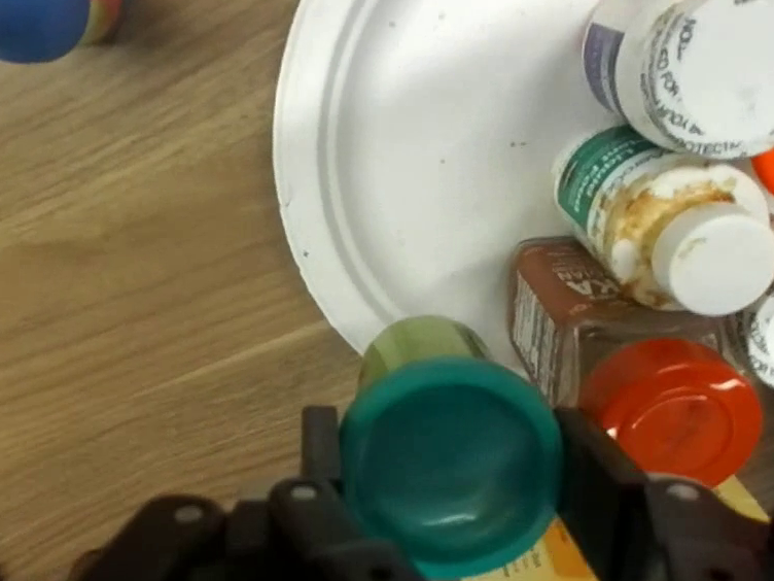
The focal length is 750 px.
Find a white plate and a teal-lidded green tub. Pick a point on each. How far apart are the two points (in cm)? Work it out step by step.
White plate: pixel (430, 98), depth ≈ 26.1 cm
Teal-lidded green tub: pixel (456, 510), depth ≈ 16.9 cm
Difference in the image plane ≈ 12.3 cm
Depth difference = 26.1 − 16.9 = 9.2 cm
Straight-line distance = √(difference in the image plane² + depth difference²) = √(12.3² + 9.2²) = 15.4 cm
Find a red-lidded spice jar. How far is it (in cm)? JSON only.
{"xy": [652, 386], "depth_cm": 19.1}
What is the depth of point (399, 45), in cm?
25.3
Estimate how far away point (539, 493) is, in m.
0.161
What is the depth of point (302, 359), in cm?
31.2
